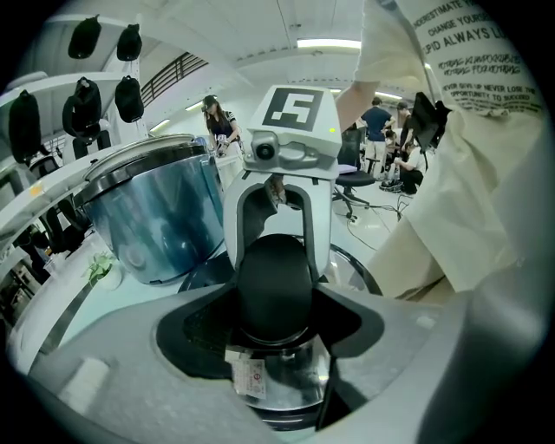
- how about the spot at pixel (248,164), is it farther than 20 cm from the camera
(A) No
(B) Yes
- (A) No
- camera to the spot at pixel (300,142) longer than camera to the spot at pixel (349,142)?
(A) Yes
(B) No
- (B) No
- what depth is the spot at pixel (168,176) at
(A) 27.7 cm
(B) 9.5 cm
(C) 19.4 cm
(D) 13.6 cm
- (D) 13.6 cm
- If I'm looking through this camera, how far away is the spot at pixel (274,237)?
(A) 13.3 cm
(B) 19.0 cm
- (A) 13.3 cm
- The spot at pixel (318,179) or the spot at pixel (253,276): which one is farther away from the camera?
(A) the spot at pixel (318,179)
(B) the spot at pixel (253,276)
- (A) the spot at pixel (318,179)
- Measure the spot at pixel (248,164) to the spot at pixel (253,276), straight line.
(A) 20.0 cm
(B) 11.4 cm
- (B) 11.4 cm
- what is distance between the spot at pixel (300,142) and the spot at pixel (349,142)
(A) 187.8 cm
(B) 703.4 cm
(C) 1361.3 cm
(D) 363.5 cm
- (A) 187.8 cm
